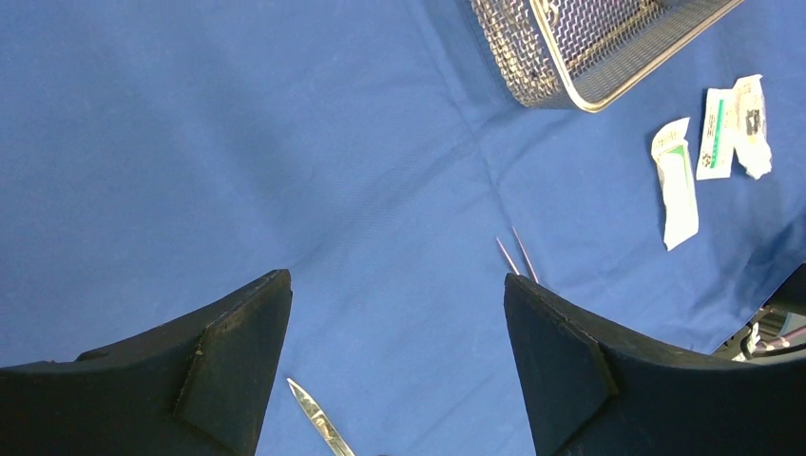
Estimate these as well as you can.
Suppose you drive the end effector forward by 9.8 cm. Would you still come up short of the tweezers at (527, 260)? Yep.
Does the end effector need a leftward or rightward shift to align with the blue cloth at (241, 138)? Left.
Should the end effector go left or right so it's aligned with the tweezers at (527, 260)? Right.
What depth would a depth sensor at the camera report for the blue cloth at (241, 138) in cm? 25.4 cm.
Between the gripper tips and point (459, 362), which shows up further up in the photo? The gripper tips.
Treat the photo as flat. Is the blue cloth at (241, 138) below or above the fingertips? Above.
